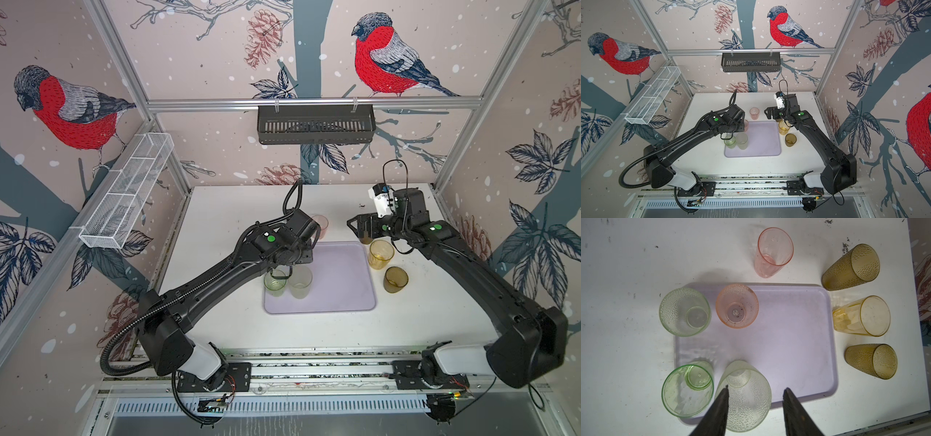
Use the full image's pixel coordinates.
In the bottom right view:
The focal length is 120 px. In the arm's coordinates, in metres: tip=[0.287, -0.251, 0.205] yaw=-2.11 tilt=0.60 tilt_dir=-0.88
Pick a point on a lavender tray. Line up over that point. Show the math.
Lavender tray: at (789, 341)
Where the gripper would land: (735, 356)
Offset right in the picture ≈ 0.133 m
Offset up in the picture ≈ 0.031 m
Picture right, in the arm's axes = (cos(yaw), sin(yaw)) = (cos(-2.11), sin(-2.11)) = (-0.513, -0.858)
Picture up, in the arm's axes = (-sin(yaw), cos(yaw)) = (0.858, -0.513)
Move = offset right × picture right + offset up × picture up = 0.133 × (-0.513, -0.858) + 0.031 × (0.858, -0.513) = (-0.042, -0.130) m
Target = tip + move = (0.287, -0.251) + (-0.042, -0.130) = (0.245, -0.381) m
Distance to move = √((-0.042)² + (-0.130)²) = 0.137 m
Lined up to begin with (within 0.02 m)? 0.137 ≥ 0.02, so no
